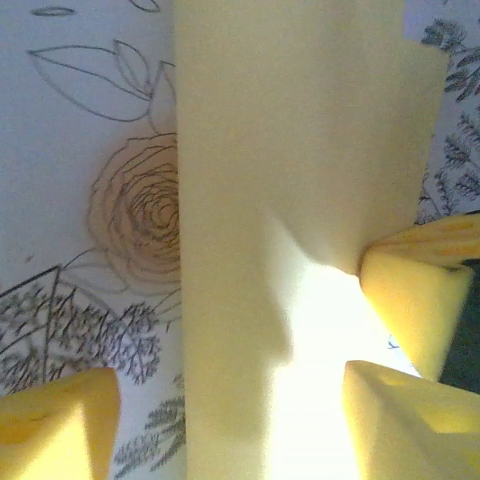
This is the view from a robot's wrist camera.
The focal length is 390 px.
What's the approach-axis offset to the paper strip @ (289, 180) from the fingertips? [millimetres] ~39 millimetres
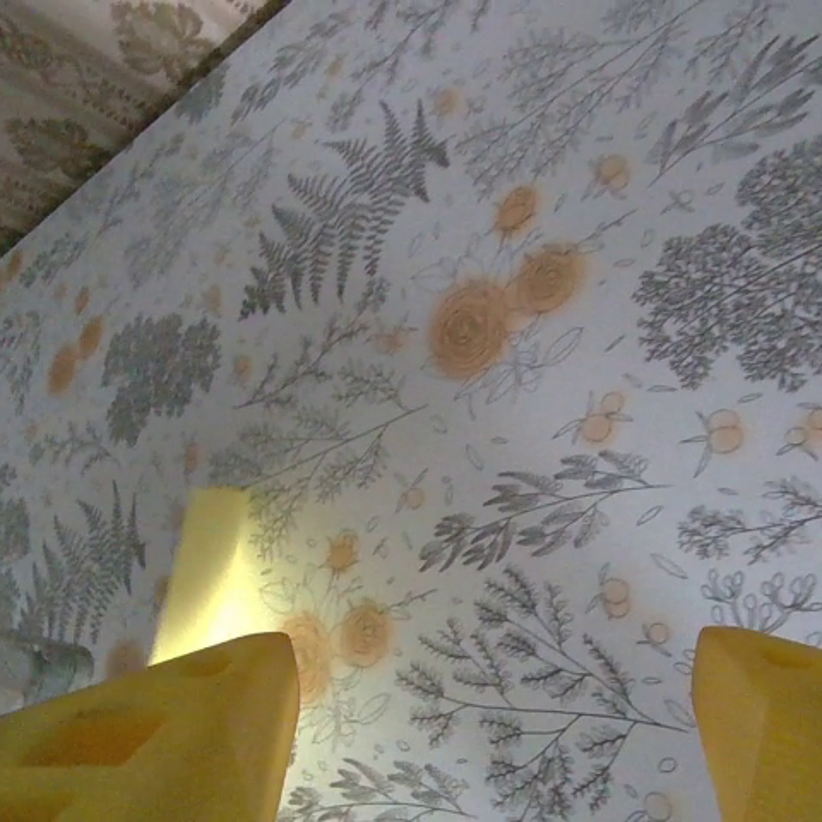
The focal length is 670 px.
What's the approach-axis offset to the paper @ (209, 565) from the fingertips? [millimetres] ~223 millimetres
